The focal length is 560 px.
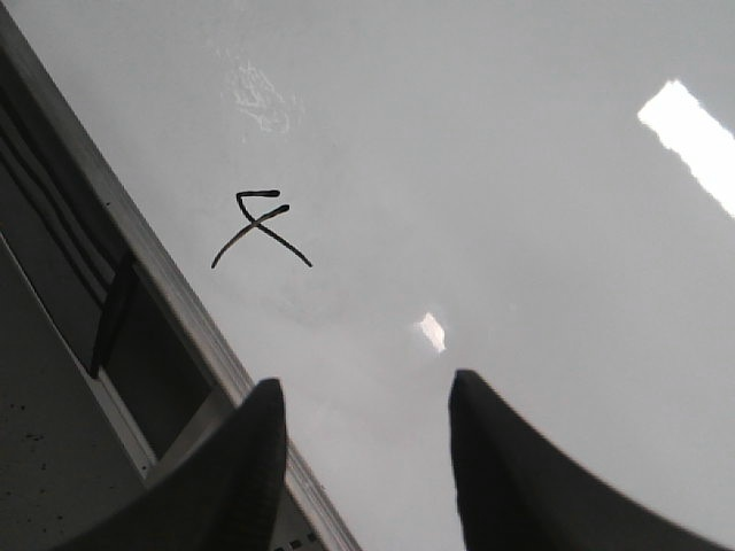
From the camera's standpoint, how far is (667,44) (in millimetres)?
329

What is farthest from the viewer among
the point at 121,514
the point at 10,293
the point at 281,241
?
the point at 10,293

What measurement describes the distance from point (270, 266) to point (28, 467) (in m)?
0.880

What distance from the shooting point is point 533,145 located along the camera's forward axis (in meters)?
0.345

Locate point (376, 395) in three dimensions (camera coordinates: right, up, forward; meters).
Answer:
(0.002, -0.084, 0.356)

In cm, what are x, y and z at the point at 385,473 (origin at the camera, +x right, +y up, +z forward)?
(0.8, -13.0, 35.1)

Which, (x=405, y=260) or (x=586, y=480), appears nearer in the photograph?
(x=586, y=480)

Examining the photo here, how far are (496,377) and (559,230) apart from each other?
0.316ft

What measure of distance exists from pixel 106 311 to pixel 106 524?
57.4cm

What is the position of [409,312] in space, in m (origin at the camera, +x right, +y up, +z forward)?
(0.024, -0.031, 0.356)

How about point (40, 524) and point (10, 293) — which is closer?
point (40, 524)

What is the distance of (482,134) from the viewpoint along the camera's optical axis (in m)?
0.353

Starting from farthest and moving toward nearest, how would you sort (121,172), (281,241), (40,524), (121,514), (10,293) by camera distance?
(10,293) > (40,524) > (121,172) > (281,241) > (121,514)

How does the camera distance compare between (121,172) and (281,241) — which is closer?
(281,241)

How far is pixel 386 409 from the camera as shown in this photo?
0.354 metres

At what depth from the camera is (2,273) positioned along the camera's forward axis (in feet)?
3.695

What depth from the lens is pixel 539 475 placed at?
0.249 ft

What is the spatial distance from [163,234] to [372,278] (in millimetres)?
153

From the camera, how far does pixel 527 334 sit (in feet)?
1.113

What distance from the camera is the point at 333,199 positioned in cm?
37.3

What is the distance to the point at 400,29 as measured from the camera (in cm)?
37.0

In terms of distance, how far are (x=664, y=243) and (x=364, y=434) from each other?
0.212 metres

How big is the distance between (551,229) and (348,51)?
0.582 feet
